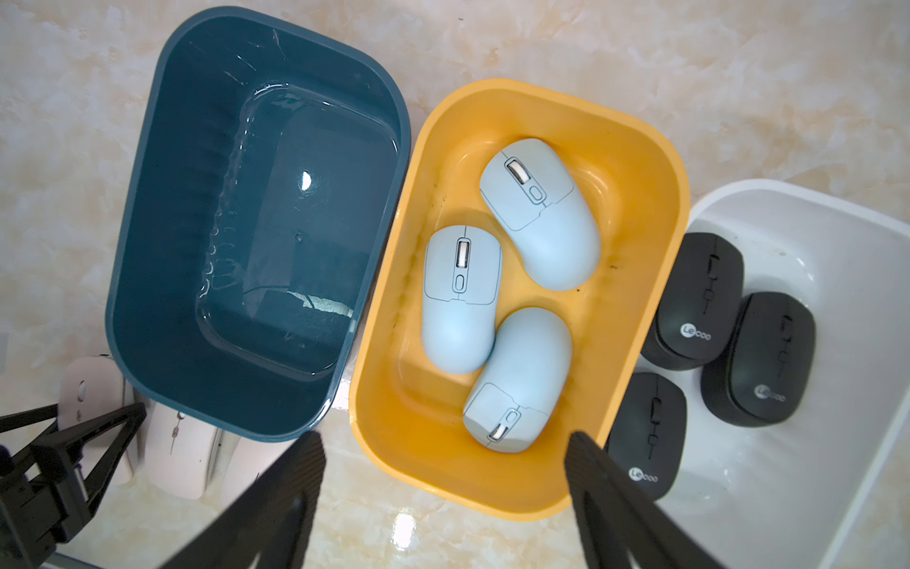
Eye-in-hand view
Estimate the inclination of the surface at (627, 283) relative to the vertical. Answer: Approximately 3°
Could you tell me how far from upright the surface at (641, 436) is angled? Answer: Approximately 74°
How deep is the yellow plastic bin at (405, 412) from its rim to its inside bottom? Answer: Approximately 64 millimeters
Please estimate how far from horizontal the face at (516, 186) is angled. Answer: Approximately 22°
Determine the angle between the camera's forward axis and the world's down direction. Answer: Approximately 7°
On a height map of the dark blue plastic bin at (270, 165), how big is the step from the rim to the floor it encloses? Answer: Approximately 69 millimeters
